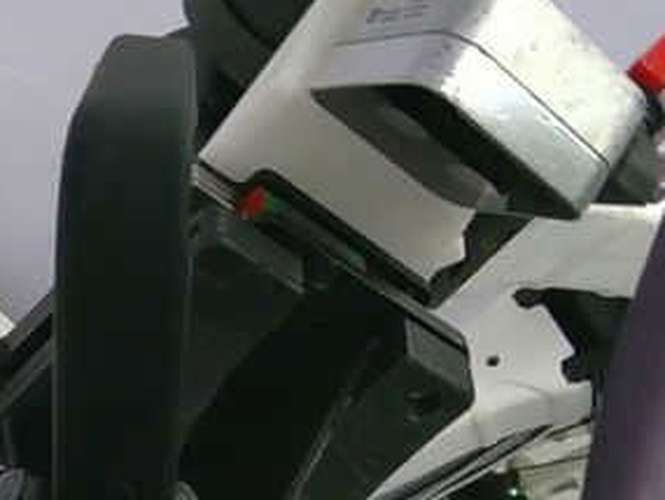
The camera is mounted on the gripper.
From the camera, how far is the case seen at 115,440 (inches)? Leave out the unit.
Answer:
3.4
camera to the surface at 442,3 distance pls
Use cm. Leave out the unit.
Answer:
17.5
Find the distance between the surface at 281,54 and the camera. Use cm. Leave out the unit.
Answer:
20.2
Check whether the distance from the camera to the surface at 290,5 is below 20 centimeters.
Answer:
no
